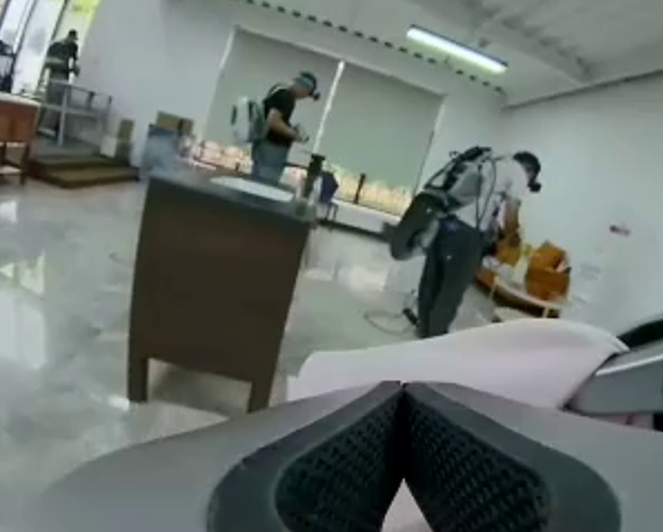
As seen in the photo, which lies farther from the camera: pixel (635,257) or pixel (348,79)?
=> Pixel (348,79).
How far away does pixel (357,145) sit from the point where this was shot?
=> Approx. 4.80 meters.
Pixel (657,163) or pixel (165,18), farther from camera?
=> Pixel (165,18).
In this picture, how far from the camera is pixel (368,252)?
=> Approx. 4.16 meters.
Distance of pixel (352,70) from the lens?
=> Approx. 4.44 meters.
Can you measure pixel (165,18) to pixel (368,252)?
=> Approx. 4.62 meters.
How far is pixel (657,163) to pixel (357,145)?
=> Approx. 3.86 meters.
